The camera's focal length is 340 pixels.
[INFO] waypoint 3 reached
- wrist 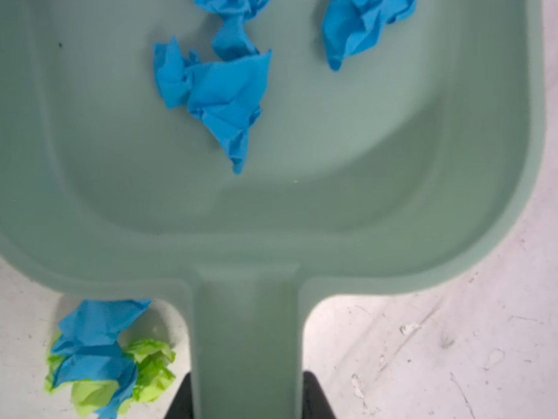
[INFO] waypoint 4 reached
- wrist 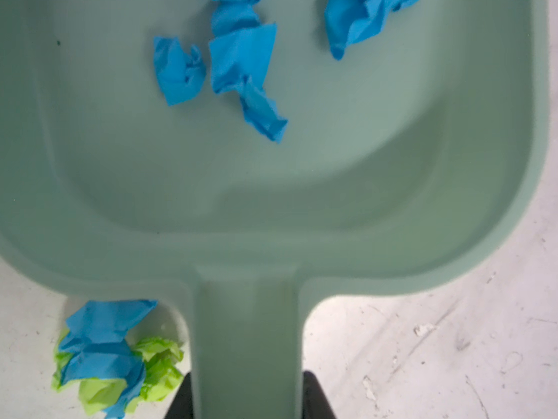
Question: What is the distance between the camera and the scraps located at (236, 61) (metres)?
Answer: 0.097 m.

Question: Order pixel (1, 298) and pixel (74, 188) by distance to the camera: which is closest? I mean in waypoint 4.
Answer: Pixel (74, 188).

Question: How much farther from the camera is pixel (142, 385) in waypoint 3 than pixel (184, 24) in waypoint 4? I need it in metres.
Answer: 0.022 m.

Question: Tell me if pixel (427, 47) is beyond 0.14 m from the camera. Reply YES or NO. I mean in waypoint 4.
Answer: NO.

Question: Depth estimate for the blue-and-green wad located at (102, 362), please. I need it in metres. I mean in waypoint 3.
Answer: 0.114 m.

